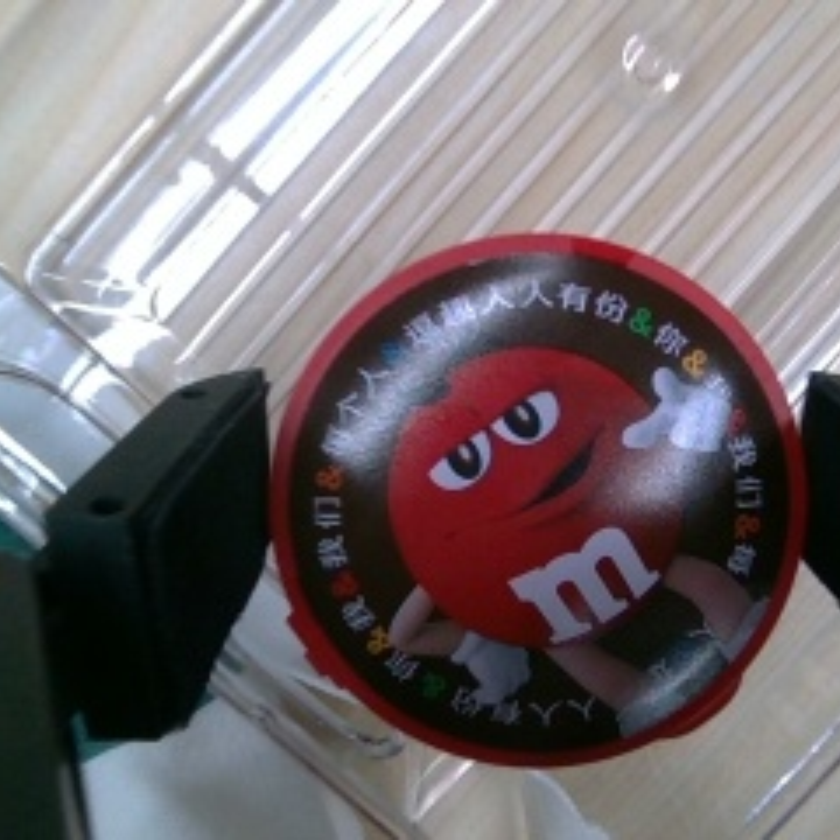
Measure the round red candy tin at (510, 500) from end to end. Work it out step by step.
Real size: about 5.9 cm
Opposite edges: (274, 500), (803, 500)
Size in the image = 803 - 274 = 529 px
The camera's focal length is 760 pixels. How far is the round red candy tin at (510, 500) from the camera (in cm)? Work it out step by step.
Depth = focal length * real size / size in the image = 760 * 5.9 / 529 = 8.5 cm
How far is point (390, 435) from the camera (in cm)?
8.4
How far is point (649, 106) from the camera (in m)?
0.167
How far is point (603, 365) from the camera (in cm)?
8.4
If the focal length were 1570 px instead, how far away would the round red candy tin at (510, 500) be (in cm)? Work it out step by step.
Depth = focal length * real size / size in the image = 1570 * 5.9 / 529 = 17.5 cm
